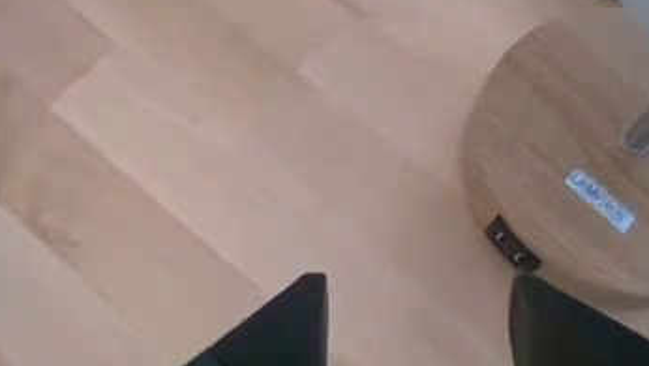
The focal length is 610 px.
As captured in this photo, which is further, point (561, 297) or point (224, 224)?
point (224, 224)

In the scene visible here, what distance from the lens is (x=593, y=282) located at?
24.1 centimetres

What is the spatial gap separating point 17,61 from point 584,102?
0.28m

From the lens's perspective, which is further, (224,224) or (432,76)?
(432,76)

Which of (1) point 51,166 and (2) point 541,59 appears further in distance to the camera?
(1) point 51,166

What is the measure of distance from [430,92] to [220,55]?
0.356ft

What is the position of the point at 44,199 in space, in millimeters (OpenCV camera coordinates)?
(-130, 8, 295)

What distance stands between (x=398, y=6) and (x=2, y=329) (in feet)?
0.80

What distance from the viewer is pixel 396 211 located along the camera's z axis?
288mm

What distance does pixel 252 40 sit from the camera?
0.32 metres

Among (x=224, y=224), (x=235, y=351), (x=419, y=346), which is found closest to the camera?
(x=235, y=351)

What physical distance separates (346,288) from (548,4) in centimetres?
18.8

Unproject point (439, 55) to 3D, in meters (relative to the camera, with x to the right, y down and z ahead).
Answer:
(0.060, -0.066, 0.316)

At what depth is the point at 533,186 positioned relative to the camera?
256 millimetres

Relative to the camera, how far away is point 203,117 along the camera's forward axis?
308 mm

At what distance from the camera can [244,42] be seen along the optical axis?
322mm

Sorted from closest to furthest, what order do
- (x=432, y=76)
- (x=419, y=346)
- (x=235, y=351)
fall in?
(x=235, y=351)
(x=419, y=346)
(x=432, y=76)

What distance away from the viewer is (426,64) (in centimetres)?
31.4

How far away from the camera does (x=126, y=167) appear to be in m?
0.30

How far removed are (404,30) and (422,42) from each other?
1.2 cm

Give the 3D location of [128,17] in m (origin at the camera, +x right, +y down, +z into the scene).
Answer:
(-0.101, -0.085, 0.328)

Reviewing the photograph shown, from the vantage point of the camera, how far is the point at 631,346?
0.07m

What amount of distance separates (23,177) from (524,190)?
0.23m
